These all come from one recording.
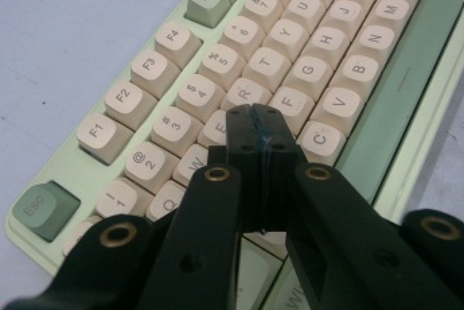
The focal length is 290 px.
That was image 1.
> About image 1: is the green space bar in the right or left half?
right
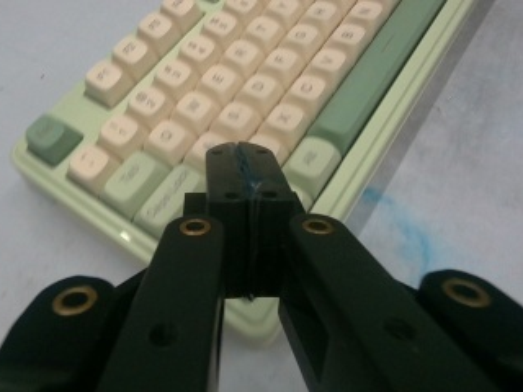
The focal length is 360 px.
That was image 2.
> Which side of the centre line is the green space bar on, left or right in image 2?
right
